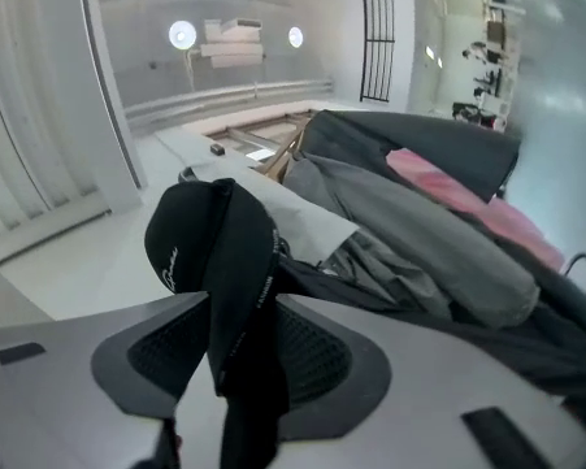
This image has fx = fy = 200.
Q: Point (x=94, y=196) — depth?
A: 959 millimetres.
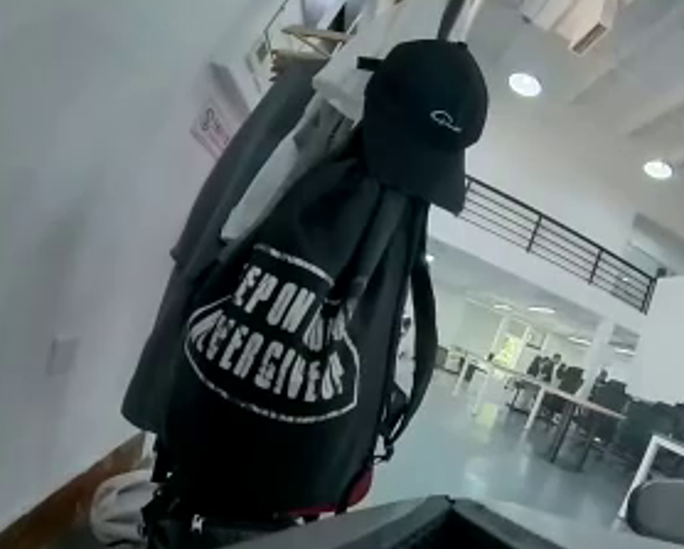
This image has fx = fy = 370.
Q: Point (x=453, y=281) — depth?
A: 6513 millimetres.
